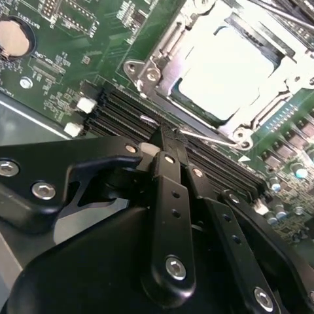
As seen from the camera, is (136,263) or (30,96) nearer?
(136,263)

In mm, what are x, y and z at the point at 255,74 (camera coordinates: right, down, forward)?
(56, -47, 148)

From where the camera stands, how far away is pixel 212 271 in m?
0.076

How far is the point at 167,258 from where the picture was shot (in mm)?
64

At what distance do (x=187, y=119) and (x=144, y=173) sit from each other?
0.074 meters

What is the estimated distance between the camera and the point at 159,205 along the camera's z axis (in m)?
0.082

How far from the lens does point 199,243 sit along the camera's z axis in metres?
0.086

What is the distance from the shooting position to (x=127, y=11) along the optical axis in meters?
0.139

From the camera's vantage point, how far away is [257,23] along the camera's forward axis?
0.453 ft

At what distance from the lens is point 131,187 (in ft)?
0.367

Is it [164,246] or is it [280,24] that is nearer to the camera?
[164,246]

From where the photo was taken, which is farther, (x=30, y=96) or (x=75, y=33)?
(x=30, y=96)

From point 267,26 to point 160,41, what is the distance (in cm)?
5.8

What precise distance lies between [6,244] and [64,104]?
12.6cm

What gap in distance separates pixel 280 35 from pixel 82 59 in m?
0.113

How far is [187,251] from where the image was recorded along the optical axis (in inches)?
2.74

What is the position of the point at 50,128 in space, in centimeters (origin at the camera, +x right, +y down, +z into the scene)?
(-7.3, -2.0, 17.6)
